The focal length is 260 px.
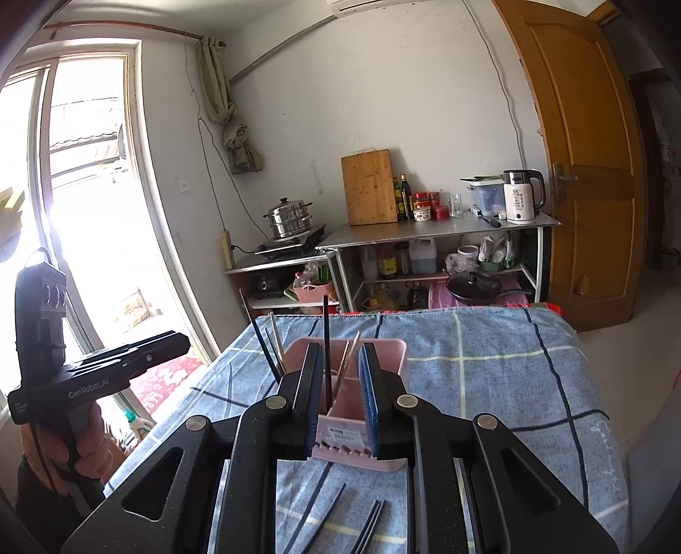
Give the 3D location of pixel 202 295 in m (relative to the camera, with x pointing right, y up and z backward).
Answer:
(-0.785, -0.054, -1.367)

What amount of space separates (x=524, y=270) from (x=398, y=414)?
1.518 meters

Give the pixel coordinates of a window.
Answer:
[85, 192]

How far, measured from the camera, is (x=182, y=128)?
1147mm

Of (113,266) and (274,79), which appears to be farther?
(113,266)

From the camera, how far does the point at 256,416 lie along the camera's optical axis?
0.229 feet

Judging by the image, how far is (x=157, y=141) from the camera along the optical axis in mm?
1019

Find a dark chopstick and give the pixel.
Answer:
[327, 337]

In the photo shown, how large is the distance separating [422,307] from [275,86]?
1.793 meters

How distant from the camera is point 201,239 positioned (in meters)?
1.358

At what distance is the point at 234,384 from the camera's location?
47.9cm

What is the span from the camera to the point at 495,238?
116.0 centimetres

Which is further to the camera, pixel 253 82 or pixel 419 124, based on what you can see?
pixel 253 82

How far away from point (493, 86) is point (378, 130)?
800 mm

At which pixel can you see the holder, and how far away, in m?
(358, 445), 0.257 m

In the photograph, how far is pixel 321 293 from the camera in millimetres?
1394

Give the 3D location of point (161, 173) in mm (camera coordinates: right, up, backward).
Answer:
(-963, 611, -1088)

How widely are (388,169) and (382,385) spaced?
150.7 centimetres

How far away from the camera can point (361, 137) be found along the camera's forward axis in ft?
4.612

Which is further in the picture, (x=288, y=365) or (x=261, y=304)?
(x=261, y=304)
